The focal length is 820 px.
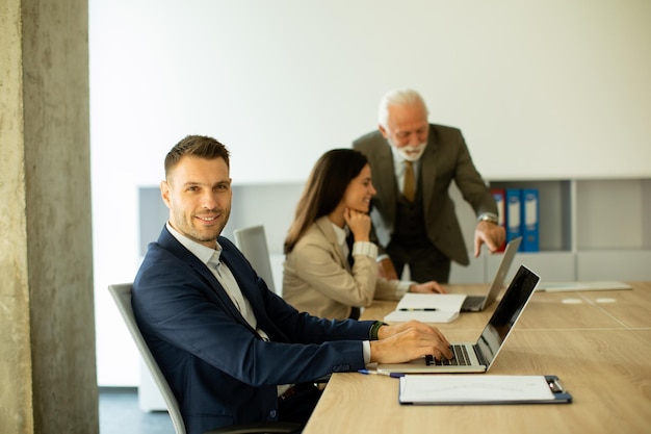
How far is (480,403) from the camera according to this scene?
159 cm

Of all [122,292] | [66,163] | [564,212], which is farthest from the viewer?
[564,212]

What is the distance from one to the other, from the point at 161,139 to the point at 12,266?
272 centimetres

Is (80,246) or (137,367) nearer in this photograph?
(80,246)

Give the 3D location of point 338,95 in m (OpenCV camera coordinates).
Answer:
(0.08, -0.75, 5.07)

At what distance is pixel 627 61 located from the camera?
16.1 ft

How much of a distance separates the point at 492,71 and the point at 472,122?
13.0 inches

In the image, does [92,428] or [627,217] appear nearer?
[92,428]

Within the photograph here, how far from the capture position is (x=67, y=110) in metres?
2.71

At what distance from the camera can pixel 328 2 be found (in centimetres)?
505

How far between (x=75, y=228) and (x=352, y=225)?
1103 millimetres

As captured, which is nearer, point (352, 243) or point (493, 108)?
point (352, 243)

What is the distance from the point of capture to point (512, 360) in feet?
6.65

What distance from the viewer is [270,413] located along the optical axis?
2.02 m

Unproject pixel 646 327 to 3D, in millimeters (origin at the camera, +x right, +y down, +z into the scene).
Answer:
(973, 334, 2492)

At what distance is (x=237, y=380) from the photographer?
6.50 feet

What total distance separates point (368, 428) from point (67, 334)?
1.52m

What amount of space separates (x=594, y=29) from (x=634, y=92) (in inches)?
17.6

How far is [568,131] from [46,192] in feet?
11.0

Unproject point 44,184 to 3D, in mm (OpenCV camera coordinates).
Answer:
(-880, -101, 2570)

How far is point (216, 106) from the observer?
509 centimetres

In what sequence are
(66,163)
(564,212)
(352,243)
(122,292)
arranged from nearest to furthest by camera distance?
1. (122,292)
2. (66,163)
3. (352,243)
4. (564,212)

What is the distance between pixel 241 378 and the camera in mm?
1858
